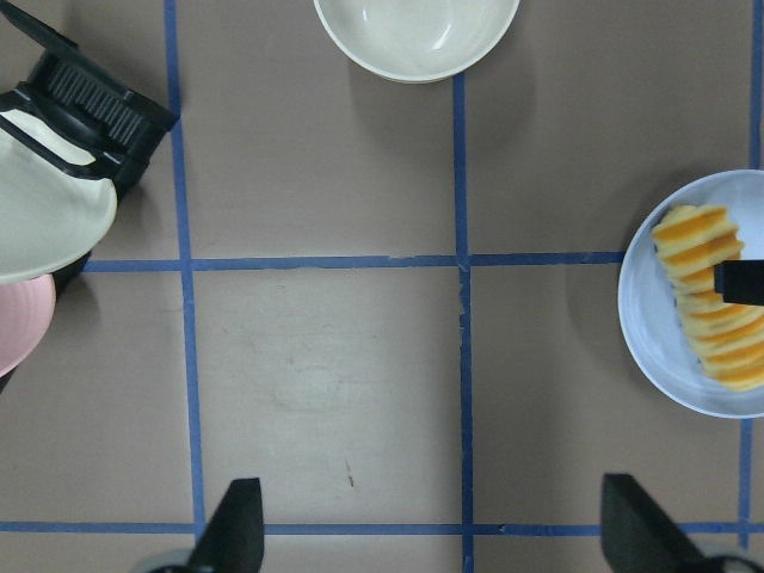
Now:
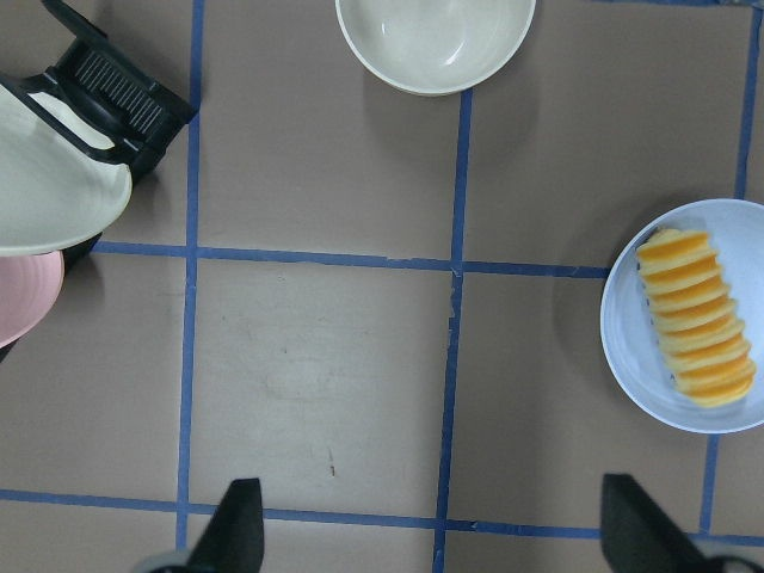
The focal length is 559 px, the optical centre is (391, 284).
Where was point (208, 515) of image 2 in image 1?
hidden
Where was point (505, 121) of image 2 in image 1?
[504, 103]
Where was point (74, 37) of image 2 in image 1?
[43, 49]
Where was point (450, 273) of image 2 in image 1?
[457, 269]
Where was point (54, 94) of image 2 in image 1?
[27, 111]
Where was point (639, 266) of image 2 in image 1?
[656, 248]
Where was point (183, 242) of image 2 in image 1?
[176, 256]
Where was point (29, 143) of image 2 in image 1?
[6, 165]
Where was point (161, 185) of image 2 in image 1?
[148, 198]
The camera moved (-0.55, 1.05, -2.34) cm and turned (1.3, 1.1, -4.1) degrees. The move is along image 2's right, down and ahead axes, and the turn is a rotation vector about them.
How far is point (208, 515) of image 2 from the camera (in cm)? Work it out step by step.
Match in image 1: hidden, so can't triangulate
Depth ≈ 52.2 cm
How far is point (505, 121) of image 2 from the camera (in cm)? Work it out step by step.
Match in image 1: (504, 103)
Lens distortion: small
With the camera's turn undone = (504, 103) rotated by (-1.3, -1.1, 4.1) degrees = (504, 126)
Shift in y = 126 - 121 = 5 px, too small to triangulate
Depth ≈ 47.8 cm
